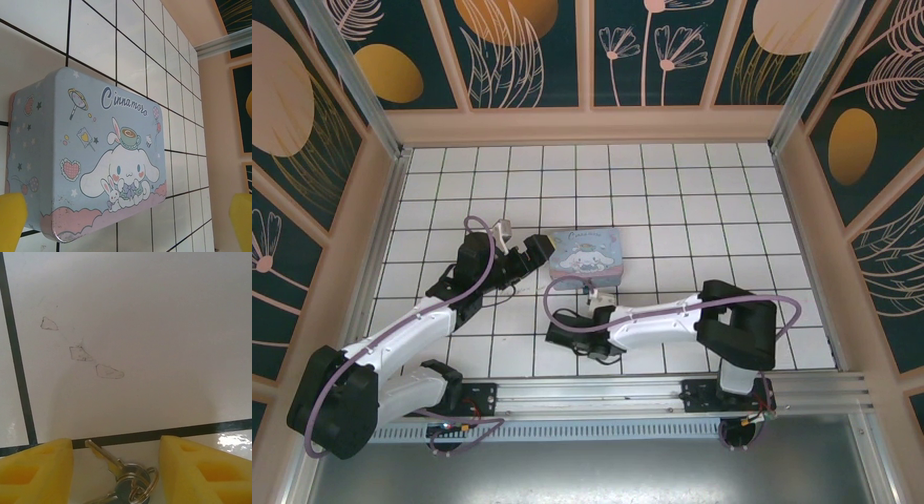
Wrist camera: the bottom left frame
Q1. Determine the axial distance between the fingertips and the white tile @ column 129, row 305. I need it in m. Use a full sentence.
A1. Moving straight along its axis, the tool tip reaches the level of the white tile @ column 129, row 305 after 0.023m.

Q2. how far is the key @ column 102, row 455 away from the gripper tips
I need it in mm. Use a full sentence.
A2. The key @ column 102, row 455 sits 8mm from the gripper's fingertips.

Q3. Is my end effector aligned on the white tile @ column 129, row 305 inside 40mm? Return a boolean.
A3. false

